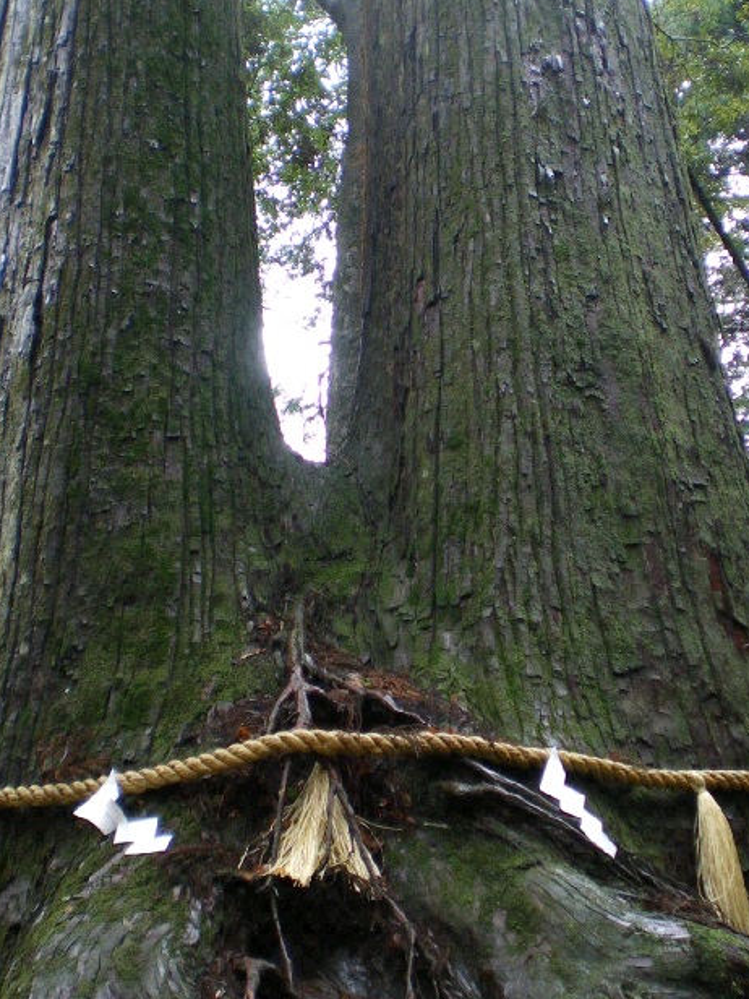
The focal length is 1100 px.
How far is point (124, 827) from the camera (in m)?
1.68
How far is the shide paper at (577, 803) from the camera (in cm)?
170.8
